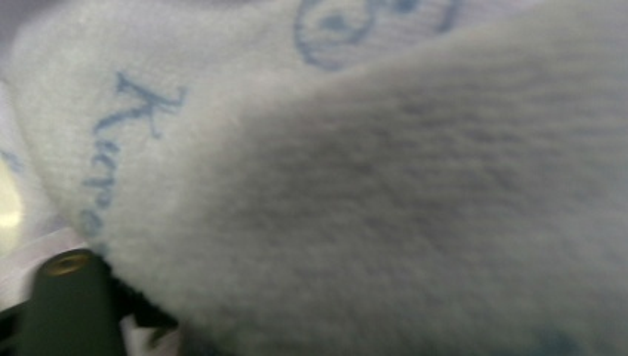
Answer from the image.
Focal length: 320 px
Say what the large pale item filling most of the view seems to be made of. Soft, fluffy terry fabric
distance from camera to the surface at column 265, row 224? about 70 mm
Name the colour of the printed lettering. The printed lettering is blue.
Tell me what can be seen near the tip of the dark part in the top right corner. The dark part is in the bottom left corner, not the top right, and it has a brass-coloured ring near its tip.
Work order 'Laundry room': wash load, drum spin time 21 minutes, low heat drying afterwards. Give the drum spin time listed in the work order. 21 minutes
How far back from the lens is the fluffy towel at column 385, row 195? about 67 mm
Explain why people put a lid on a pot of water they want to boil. A lid keeps heat and steam in, so the water boils sooner.
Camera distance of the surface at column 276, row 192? about 70 mm
